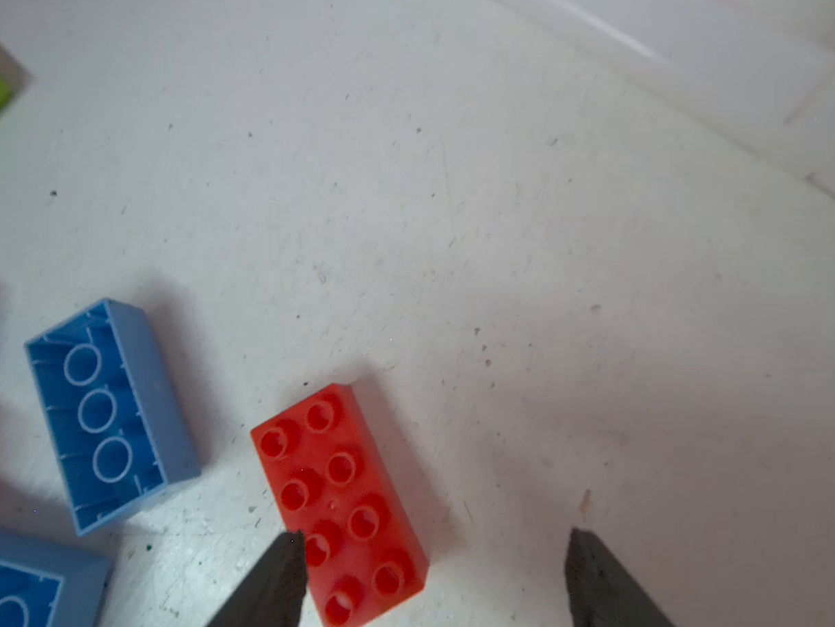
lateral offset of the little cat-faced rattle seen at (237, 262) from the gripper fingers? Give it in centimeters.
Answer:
No little cat-faced rattle in view, so I can't say.
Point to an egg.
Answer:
I can't find the egg in this picture.
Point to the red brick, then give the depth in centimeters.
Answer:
(340, 506), 14.4 centimetres
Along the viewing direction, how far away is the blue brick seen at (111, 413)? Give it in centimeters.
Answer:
Looks like 16.3 centimetres.
